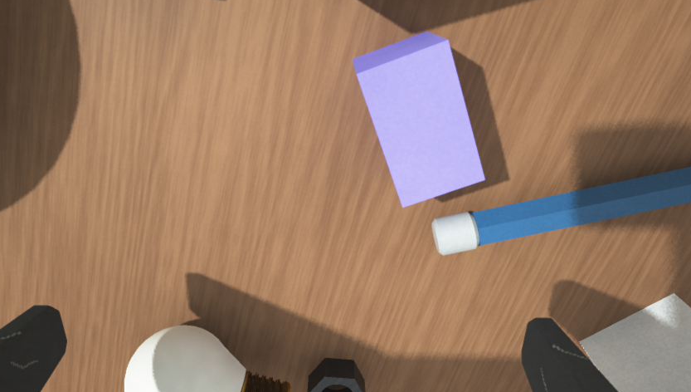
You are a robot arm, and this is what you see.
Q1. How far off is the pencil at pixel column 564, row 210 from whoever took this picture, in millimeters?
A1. I'd say 123 millimeters.

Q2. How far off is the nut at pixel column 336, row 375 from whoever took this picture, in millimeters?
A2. I'd say 145 millimeters.

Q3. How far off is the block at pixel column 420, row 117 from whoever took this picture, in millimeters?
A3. I'd say 98 millimeters.

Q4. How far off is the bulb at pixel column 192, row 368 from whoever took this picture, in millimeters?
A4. I'd say 125 millimeters.

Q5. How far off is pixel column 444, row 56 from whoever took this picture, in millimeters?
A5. I'd say 94 millimeters.

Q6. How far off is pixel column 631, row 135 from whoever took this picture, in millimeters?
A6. I'd say 126 millimeters.

